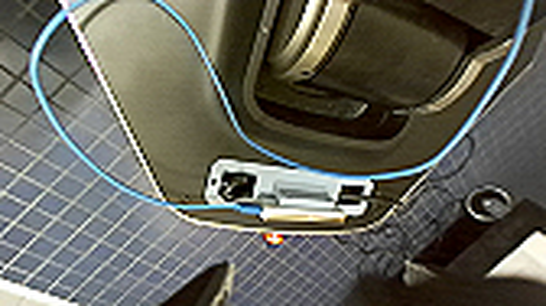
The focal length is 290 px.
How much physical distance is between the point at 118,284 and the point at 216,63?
2.311ft

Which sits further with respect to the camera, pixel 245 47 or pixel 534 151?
pixel 534 151

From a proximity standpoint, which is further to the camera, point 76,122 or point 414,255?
point 414,255

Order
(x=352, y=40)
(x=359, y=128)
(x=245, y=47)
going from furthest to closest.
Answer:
(x=359, y=128) → (x=245, y=47) → (x=352, y=40)

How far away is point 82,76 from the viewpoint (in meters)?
0.526

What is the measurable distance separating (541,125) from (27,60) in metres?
1.489

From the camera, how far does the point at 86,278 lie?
699mm

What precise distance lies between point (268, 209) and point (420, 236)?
3.222ft

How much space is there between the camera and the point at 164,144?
28.4 centimetres

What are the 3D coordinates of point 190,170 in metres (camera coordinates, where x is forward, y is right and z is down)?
(0.303, -0.082, 0.011)

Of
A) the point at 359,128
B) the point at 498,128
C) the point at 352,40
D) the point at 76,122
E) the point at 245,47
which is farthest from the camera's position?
the point at 498,128

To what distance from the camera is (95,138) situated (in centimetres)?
57.6

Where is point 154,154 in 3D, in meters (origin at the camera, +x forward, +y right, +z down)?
(0.285, -0.112, -0.006)

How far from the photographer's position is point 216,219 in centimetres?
32.2

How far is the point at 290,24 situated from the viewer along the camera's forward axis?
228 mm

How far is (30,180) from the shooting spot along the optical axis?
1.866 feet

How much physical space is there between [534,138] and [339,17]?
1.253 meters

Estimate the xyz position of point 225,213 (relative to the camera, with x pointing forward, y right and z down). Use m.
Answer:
(0.323, -0.048, 0.059)

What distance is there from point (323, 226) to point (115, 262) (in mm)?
575

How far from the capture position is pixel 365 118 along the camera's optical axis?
388mm

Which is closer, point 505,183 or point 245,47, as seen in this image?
point 245,47

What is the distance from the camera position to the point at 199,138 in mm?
294

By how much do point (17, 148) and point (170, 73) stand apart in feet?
1.554
